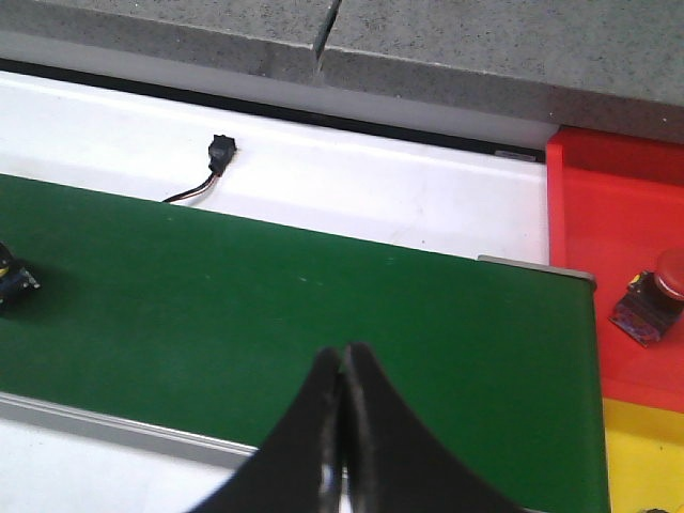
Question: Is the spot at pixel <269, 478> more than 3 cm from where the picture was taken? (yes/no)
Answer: yes

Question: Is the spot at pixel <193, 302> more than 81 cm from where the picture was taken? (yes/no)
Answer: no

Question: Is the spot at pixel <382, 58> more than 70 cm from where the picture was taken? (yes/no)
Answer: no

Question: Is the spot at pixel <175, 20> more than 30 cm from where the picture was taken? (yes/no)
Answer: yes

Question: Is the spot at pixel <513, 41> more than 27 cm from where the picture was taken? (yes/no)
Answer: yes

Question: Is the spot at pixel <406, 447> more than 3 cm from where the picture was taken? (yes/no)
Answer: yes

